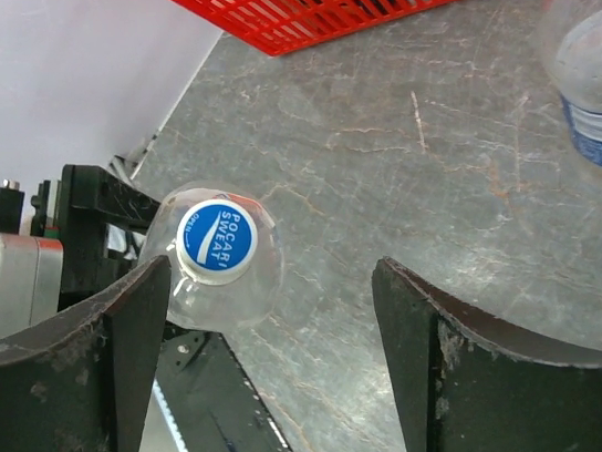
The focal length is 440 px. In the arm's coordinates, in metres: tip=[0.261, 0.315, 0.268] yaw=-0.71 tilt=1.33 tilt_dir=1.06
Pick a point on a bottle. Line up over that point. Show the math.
Bottle: pixel (218, 236)
Spot straight below the gripper: (474, 330)
Offset right in the image ≈ -0.019 m
Offset up in the image ≈ 0.013 m
Image right, in the arm's axes = (cos(yaw), sin(yaw)) = (cos(-0.71), sin(-0.71)) = (0.758, -0.652)
Image up, in the arm's axes = (-sin(yaw), cos(yaw)) = (0.652, 0.758)
Move = offset right × image right + offset up × image up = -0.019 × (0.758, -0.652) + 0.013 × (0.652, 0.758) = (-0.006, 0.022) m
Target = tip + move = (0.261, 0.315) + (-0.006, 0.022) = (0.255, 0.337) m
Distance to move = √((-0.006)² + 0.022²) = 0.023 m
Lined up before the move (within 0.02 m)? 0.023 ≥ 0.02, so no
